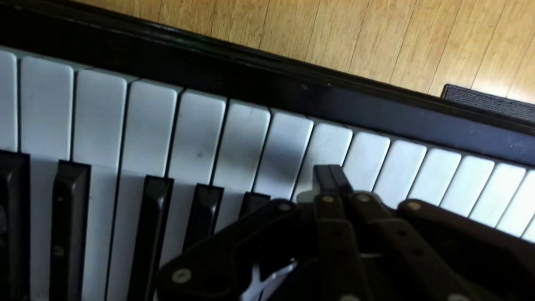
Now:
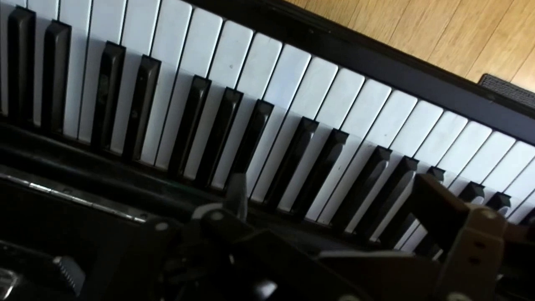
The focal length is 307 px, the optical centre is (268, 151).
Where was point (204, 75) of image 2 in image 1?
[160, 173]
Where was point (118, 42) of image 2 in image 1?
[14, 148]
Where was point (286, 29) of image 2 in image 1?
[270, 89]
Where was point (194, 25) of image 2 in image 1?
[135, 105]
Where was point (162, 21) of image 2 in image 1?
[83, 107]
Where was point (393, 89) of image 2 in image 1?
[428, 148]
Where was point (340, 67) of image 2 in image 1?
[355, 130]
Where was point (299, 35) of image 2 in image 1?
[289, 95]
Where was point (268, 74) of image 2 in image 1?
[255, 156]
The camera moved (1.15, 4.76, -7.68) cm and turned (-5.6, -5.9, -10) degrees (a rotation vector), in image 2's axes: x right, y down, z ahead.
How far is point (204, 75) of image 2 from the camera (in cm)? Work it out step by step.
In image 1: (160, 173)
Lens distortion: small
With the camera's turn undone = (160, 173) rotated by (5.6, 5.9, 10) degrees = (195, 127)
Disparity in y = 127 - 75 = 52 px
Pixels from centre = 127 - 151 = -24 px
Depth = (focal length * move down - pixels from centre * move ahead) / disparity = (307 * 4.76 - (-24) * (-7.68)) / 52 = (1461.32 - 184.32) / 52 = 1277 / 52 = 24.6 cm
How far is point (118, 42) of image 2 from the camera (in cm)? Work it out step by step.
In image 1: (14, 148)
Lens distortion: small
With the camera's turn undone = (14, 148) rotated by (5.6, 5.9, 10) degrees = (67, 81)
Disparity in x = 67 - 118 = -51 px
Pixels from centre = 67 - 268 = -201 px
Depth = (focal length * move right - pixels from centre * move ahead) / disparity = (307 * 1.15 - (-201) * (-7.68)) / (-51) = (353.05 - 1543.68) / (-51) = -1190.63 / (-51) = 23.3 cm
